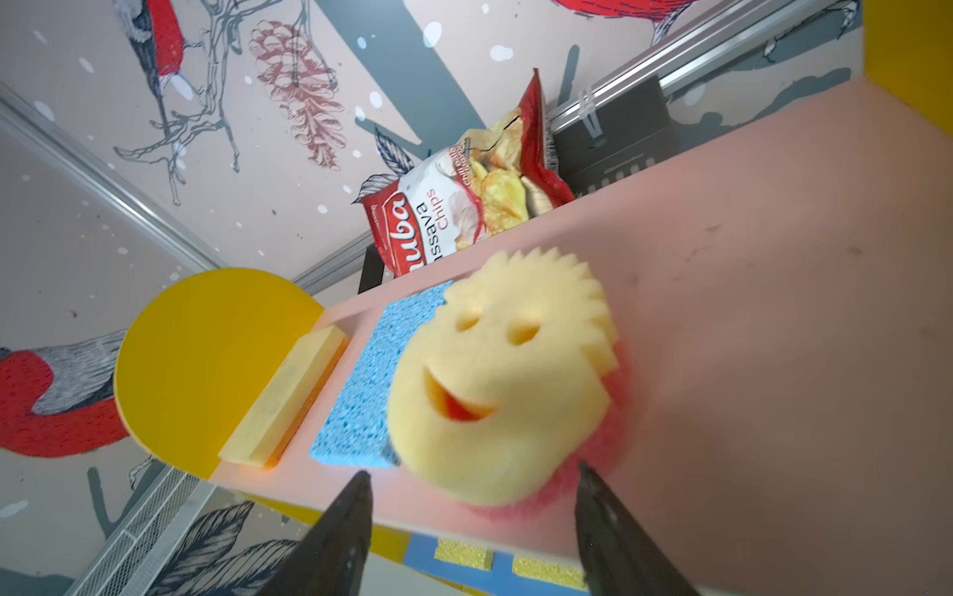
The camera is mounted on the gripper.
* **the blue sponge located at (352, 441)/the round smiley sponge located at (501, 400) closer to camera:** The round smiley sponge
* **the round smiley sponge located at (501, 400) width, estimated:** 3 inches
